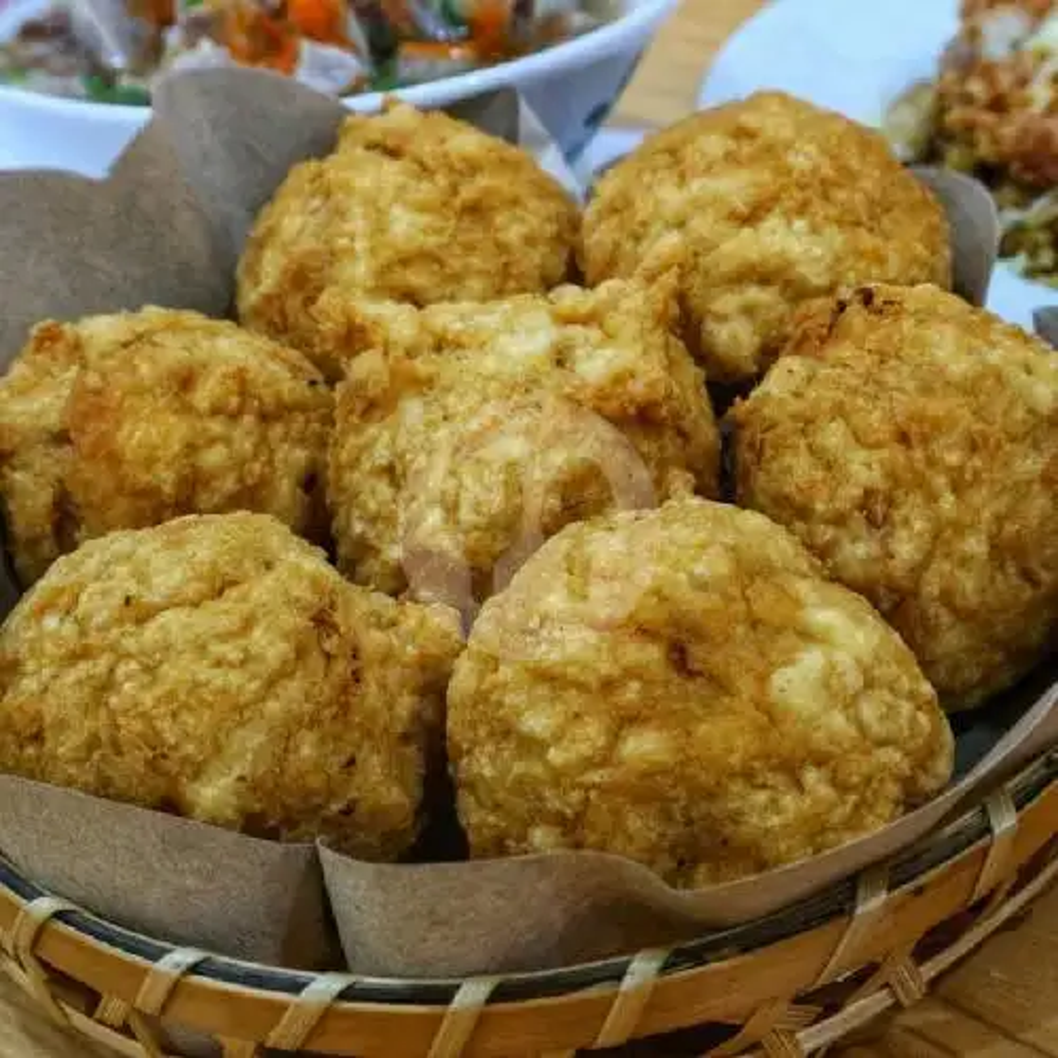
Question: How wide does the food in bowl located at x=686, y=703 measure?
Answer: 0.062 meters

